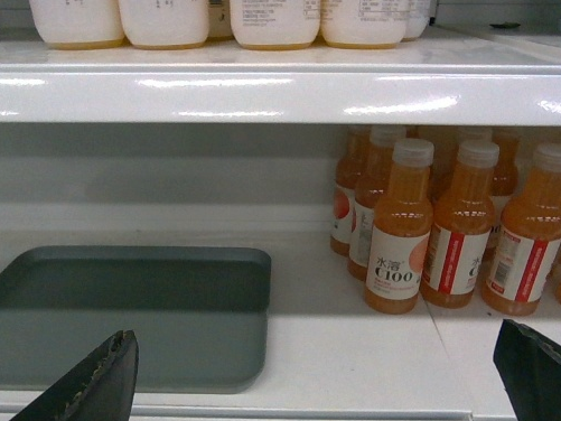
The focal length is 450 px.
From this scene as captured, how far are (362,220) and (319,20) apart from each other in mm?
273

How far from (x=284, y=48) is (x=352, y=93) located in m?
0.081

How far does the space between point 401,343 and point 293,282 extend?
0.160 metres

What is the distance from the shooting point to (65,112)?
0.274 m

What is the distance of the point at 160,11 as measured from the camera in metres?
0.323

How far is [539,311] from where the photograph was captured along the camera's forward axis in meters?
0.529

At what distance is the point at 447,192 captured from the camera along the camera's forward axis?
500mm

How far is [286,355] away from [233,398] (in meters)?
0.076

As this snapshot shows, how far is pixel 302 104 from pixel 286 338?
0.287 m

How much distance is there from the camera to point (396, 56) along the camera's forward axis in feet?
1.028

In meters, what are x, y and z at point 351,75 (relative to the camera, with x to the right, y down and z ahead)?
(0.042, -0.081, 0.277)

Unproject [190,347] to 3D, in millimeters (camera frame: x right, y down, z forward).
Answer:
(-94, 144, 461)

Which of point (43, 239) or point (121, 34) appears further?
point (43, 239)

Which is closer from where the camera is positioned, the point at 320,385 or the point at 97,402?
the point at 97,402

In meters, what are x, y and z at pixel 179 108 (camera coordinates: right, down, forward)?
(-0.062, -0.062, 0.280)

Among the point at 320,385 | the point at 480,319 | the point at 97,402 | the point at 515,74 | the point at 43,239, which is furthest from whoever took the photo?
the point at 43,239

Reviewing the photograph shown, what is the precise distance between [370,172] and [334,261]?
145 mm

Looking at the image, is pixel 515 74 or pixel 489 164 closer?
pixel 515 74

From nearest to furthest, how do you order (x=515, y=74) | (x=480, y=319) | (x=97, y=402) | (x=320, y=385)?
(x=97, y=402), (x=515, y=74), (x=320, y=385), (x=480, y=319)

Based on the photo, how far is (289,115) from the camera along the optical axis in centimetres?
28.5

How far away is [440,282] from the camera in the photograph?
0.527m

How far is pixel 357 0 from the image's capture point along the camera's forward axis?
0.323m

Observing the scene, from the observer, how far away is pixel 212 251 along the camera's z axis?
626mm
